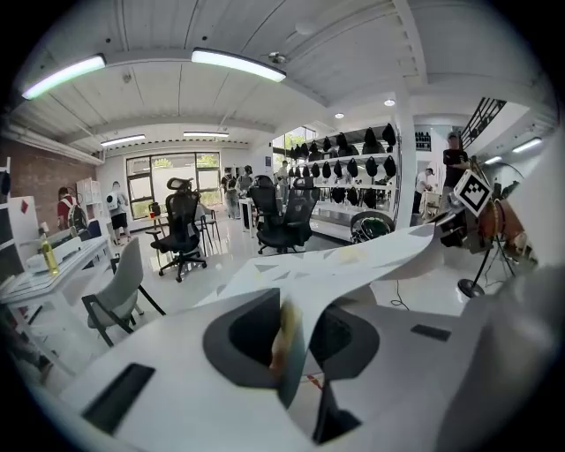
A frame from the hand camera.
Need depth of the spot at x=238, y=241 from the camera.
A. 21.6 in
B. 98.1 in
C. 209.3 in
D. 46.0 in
B. 98.1 in
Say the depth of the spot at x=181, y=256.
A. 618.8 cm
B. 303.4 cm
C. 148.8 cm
C. 148.8 cm
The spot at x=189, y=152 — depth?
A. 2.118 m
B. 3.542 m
B. 3.542 m
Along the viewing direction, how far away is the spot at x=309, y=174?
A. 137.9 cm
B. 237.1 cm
B. 237.1 cm
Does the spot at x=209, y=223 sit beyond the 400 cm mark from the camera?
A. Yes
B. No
B. No
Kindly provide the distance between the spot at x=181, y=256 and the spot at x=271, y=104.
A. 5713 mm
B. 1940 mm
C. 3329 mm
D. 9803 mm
C. 3329 mm
